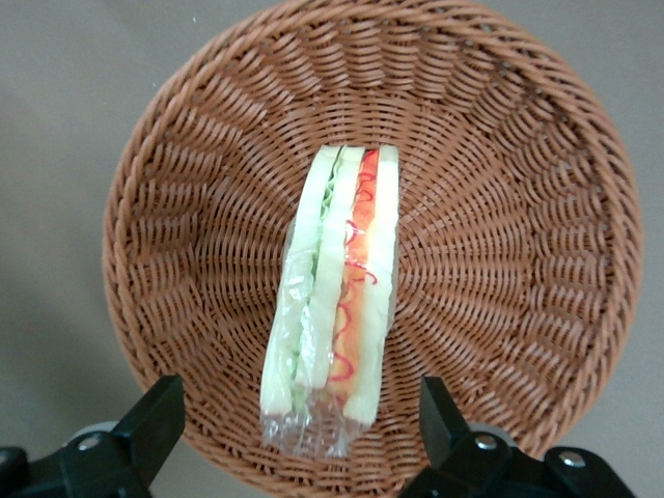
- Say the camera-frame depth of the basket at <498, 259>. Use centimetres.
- The basket at <498, 259> sits about 25.7 centimeters away.
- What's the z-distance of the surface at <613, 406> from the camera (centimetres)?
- 28.5 centimeters.
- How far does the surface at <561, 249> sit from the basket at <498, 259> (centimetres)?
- Around 3.6 centimeters, point to point.
